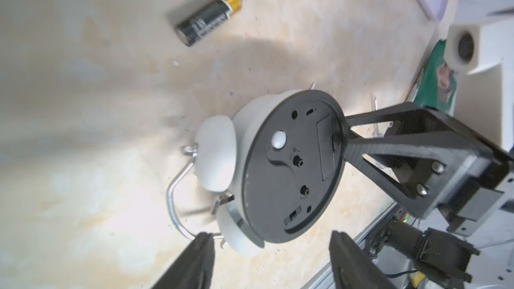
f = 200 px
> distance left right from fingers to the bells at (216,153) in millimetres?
From here, 29 mm left.
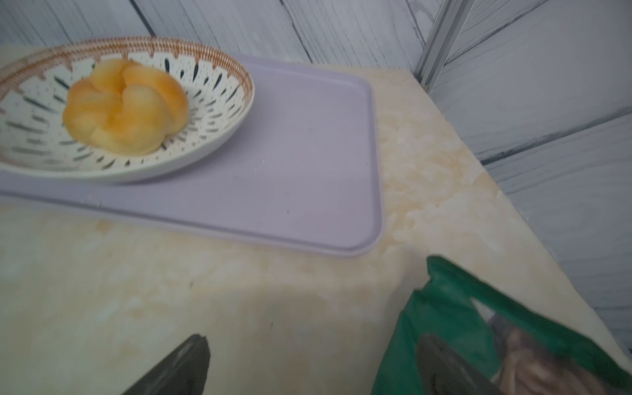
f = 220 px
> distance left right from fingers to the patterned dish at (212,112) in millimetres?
From here, 101 mm left.
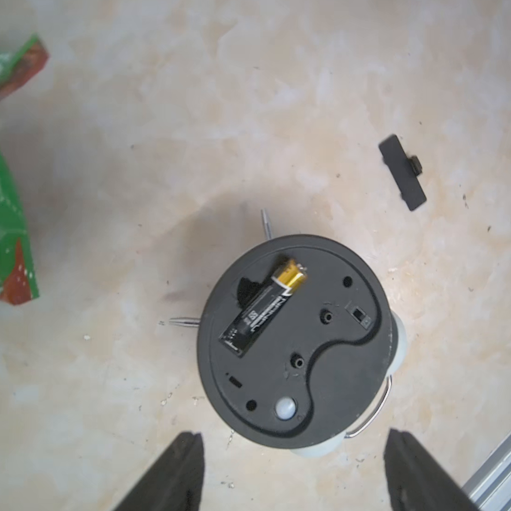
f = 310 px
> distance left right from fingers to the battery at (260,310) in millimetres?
From here, 13 mm left.
